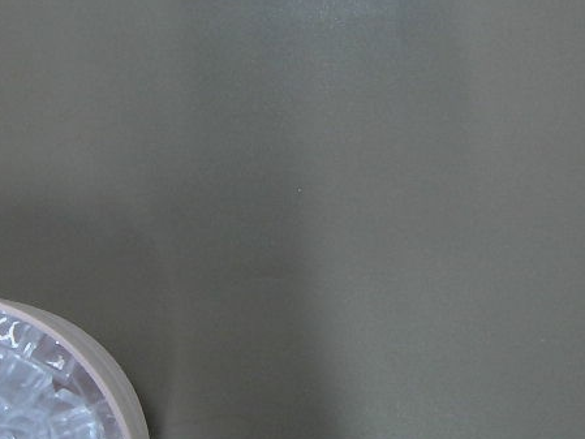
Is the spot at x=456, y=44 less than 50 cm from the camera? Yes
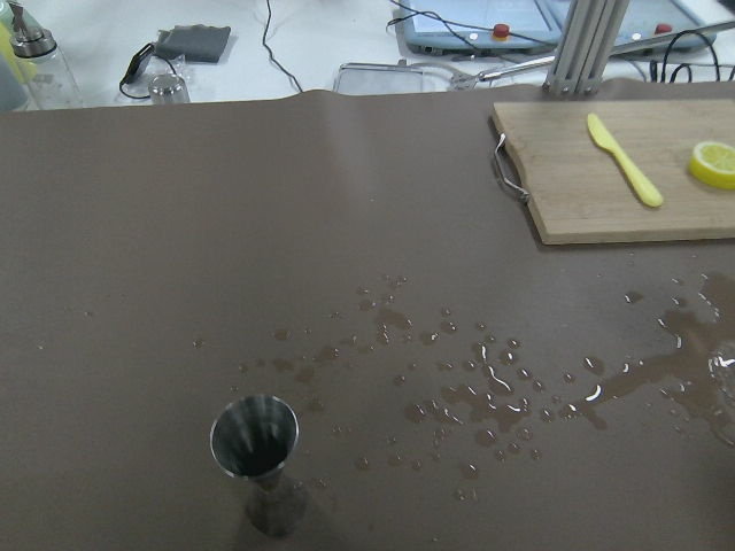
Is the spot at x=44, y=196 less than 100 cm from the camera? Yes
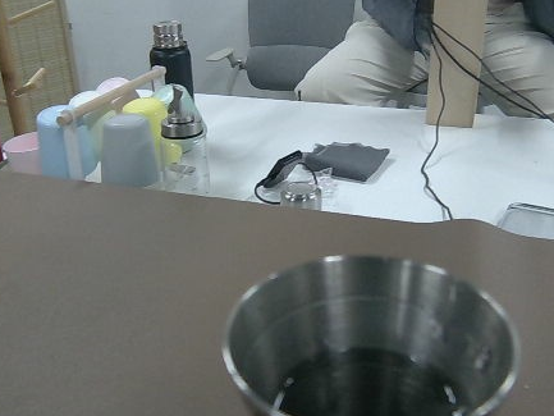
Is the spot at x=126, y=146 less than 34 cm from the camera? No
